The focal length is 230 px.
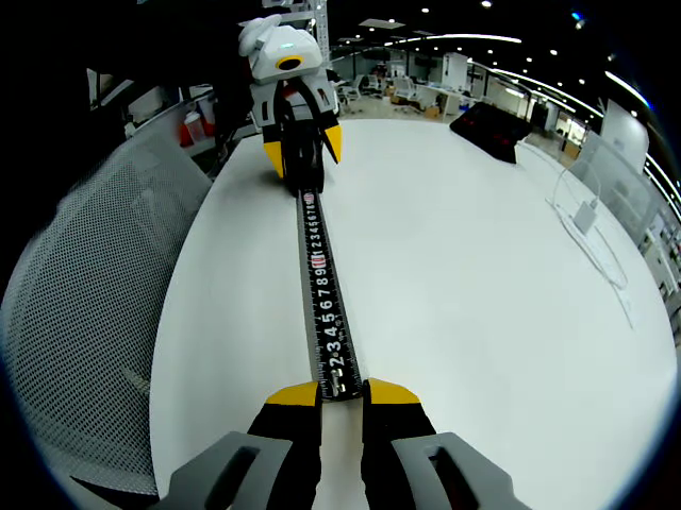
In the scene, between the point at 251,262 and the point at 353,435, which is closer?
the point at 353,435

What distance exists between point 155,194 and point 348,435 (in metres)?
0.343

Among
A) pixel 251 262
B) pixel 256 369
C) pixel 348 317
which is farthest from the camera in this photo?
pixel 251 262

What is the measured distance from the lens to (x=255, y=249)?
196 mm

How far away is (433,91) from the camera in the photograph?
9.517ft

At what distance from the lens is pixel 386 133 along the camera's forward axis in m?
0.405

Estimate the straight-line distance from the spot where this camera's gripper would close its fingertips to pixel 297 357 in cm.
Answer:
3.4

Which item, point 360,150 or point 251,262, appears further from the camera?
point 360,150

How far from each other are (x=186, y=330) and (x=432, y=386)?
181 millimetres

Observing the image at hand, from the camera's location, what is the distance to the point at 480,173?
278 mm

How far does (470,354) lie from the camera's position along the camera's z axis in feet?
0.412

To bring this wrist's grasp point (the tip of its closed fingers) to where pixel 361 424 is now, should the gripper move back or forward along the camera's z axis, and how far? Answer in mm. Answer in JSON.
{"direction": "back", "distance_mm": 20}

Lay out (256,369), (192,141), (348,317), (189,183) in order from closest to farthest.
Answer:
1. (256,369)
2. (348,317)
3. (189,183)
4. (192,141)

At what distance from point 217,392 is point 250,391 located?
0.083 feet

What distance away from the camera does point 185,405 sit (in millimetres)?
106

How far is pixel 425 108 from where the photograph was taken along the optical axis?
10.505ft

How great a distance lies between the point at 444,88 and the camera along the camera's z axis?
2.851m

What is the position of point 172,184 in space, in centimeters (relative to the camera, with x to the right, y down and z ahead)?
(-25.5, -12.8, 25.0)

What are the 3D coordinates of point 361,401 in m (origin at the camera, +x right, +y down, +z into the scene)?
(0.011, 0.075, 0.113)

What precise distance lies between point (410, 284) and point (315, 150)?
191mm

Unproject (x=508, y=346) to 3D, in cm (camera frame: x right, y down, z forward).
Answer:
(12.0, 5.6, 12.4)

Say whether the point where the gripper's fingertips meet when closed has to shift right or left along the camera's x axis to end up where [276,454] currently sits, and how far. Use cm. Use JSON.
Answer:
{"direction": "left", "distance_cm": 2.2}

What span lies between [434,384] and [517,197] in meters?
0.292

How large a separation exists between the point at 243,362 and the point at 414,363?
0.362 ft

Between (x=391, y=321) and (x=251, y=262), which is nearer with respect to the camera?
(x=391, y=321)

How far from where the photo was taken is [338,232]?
203mm

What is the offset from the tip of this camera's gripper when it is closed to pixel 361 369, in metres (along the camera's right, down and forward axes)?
(0.007, -0.001, 0.001)
